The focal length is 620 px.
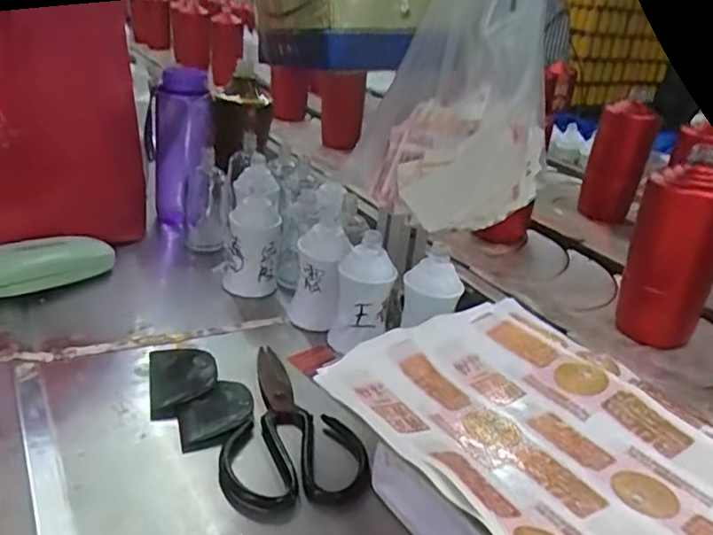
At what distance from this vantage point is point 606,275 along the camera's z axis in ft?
2.513

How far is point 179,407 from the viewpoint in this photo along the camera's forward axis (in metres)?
0.491

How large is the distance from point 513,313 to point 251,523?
0.963 feet

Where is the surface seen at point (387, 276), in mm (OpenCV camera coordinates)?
(29, 9, 576)

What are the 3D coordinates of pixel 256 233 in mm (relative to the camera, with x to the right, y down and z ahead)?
(-106, -36, 659)

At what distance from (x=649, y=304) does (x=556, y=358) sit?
0.586 feet

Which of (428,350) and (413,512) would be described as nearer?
(413,512)

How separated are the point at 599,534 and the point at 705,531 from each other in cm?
6.6

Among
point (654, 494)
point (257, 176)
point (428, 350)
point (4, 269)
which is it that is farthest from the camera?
point (257, 176)

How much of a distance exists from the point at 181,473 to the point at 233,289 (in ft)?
0.915

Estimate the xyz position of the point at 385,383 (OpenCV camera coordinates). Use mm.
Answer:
(22, 87, 467)

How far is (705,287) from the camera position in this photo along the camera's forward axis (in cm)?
61.1

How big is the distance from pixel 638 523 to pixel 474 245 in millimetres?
496

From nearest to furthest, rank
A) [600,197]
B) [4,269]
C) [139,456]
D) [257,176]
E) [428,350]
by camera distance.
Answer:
[139,456]
[428,350]
[4,269]
[257,176]
[600,197]

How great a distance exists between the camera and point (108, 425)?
46.5 cm

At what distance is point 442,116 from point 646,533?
344mm

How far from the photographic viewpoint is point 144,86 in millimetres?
1081

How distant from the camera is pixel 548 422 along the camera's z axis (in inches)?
17.87

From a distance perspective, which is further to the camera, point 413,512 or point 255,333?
point 255,333

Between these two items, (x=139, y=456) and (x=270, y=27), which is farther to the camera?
(x=270, y=27)

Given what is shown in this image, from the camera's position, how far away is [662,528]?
1.212ft

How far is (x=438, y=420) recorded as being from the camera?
44.2cm

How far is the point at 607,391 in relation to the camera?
477 millimetres
